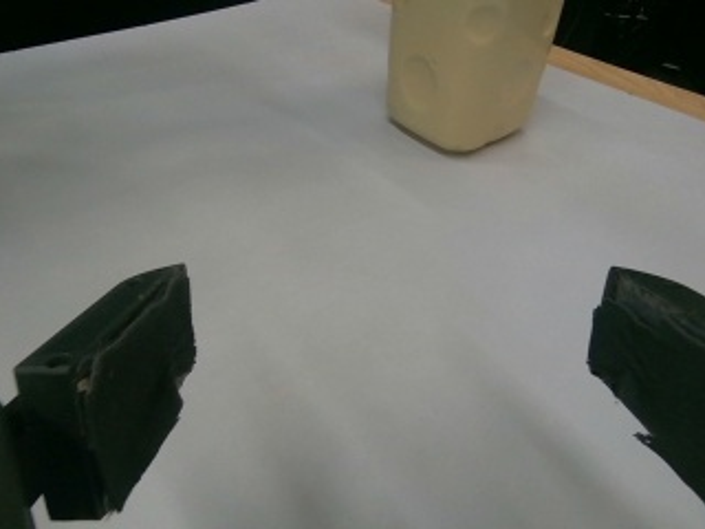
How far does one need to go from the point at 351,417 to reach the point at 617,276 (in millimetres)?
123

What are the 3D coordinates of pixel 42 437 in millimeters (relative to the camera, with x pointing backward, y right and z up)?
(-62, -41, -23)

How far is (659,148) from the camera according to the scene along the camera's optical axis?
329 mm

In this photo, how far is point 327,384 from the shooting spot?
0.194 meters

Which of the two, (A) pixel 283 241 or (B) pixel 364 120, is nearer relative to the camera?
(A) pixel 283 241

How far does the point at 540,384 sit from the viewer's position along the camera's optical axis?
0.638 ft

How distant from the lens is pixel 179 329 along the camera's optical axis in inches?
3.32

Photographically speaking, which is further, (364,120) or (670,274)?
(364,120)

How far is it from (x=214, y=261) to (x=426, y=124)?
6.47 inches

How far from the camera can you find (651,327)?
7.7 cm

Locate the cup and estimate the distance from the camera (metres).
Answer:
(472, 67), 0.272 metres

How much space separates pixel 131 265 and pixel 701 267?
0.290 m

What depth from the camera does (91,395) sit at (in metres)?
0.061

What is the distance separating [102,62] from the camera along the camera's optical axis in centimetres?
42.4

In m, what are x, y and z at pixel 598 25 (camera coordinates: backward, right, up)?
(-1.553, 0.794, 0.774)

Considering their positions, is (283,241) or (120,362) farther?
(283,241)

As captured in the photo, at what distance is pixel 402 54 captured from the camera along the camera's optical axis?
0.302 m

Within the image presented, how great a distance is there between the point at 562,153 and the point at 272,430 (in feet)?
0.863
